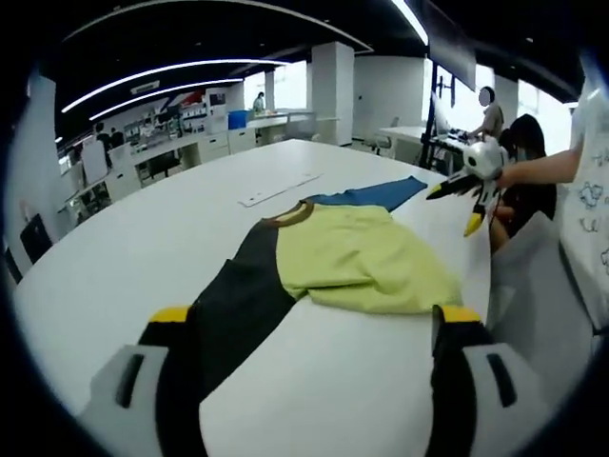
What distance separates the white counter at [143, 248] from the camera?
Around 14.0 inches.

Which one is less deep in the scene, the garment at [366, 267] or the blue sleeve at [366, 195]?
The garment.

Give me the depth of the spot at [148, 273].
Around 11.6 inches.

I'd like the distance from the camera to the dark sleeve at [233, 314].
Around 9.7 inches.

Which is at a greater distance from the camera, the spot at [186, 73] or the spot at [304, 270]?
The spot at [186, 73].

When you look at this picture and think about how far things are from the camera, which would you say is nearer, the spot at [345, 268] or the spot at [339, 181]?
The spot at [345, 268].

